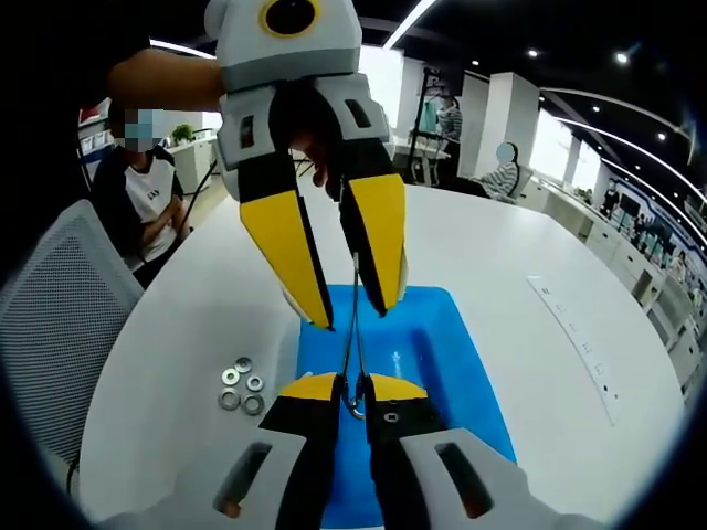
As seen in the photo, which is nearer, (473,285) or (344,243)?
(473,285)

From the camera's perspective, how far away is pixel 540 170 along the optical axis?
325.7 centimetres

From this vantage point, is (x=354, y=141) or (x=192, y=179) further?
(x=192, y=179)

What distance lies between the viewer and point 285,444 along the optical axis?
0.164ft

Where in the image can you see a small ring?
(356,411)

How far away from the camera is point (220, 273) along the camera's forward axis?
0.260 m

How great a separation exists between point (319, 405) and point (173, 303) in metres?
0.236

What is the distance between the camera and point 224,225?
1.180 ft

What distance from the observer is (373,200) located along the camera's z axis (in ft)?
0.268

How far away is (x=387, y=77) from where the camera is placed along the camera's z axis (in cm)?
302.8

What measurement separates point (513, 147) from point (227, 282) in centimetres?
238.4

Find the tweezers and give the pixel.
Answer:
(352, 331)

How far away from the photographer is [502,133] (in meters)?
2.842

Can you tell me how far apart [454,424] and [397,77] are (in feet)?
15.044

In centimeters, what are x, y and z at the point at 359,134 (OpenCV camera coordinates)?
(0.2, -5.7, 8.6)

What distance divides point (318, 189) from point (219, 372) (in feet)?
1.568

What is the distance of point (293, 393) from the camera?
0.270ft

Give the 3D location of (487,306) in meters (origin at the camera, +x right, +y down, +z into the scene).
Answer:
(0.168, 0.046, 0.260)

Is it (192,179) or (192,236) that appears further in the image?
(192,179)
